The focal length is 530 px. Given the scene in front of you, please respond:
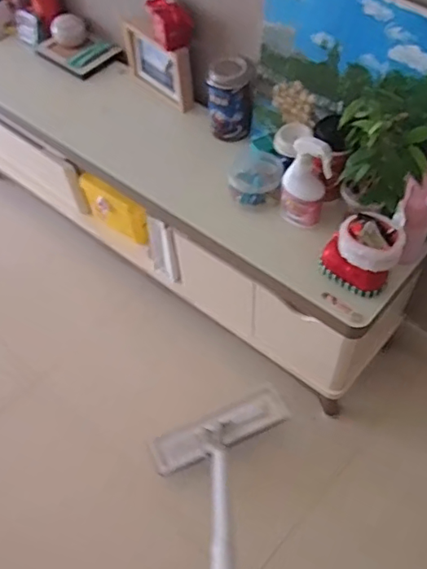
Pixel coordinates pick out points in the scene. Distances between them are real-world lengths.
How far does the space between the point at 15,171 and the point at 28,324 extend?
651 mm

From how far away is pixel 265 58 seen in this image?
1144 mm

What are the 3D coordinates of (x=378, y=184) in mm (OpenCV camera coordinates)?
(302, -179, 986)

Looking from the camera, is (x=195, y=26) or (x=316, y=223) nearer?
(x=316, y=223)

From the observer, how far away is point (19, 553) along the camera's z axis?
1.683 m

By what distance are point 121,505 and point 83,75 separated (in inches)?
53.31

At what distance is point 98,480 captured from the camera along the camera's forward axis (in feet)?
6.069

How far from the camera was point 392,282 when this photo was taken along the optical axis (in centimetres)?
101.9

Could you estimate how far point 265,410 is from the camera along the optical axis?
4.186 ft

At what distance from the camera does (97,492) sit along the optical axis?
5.987 ft

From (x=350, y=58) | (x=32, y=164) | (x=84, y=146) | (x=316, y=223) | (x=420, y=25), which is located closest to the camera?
(x=420, y=25)

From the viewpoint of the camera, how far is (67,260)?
2.092 metres

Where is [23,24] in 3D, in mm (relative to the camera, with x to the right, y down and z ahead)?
(-524, -710, 1584)

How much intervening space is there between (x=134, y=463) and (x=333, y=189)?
48.88 inches

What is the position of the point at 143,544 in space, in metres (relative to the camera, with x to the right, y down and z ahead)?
(-0.243, 0.895, 1.724)

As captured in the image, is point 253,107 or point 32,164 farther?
point 32,164

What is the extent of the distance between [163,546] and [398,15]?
5.335 ft

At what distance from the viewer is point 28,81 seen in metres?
1.598

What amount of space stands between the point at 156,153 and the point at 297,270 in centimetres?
55.3

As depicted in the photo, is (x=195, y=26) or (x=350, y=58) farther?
(x=195, y=26)

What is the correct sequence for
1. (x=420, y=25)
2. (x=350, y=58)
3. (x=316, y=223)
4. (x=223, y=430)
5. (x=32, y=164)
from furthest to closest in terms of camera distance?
(x=32, y=164) > (x=223, y=430) > (x=316, y=223) > (x=350, y=58) > (x=420, y=25)

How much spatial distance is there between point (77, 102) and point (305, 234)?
2.614ft

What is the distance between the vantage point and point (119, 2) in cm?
145.0
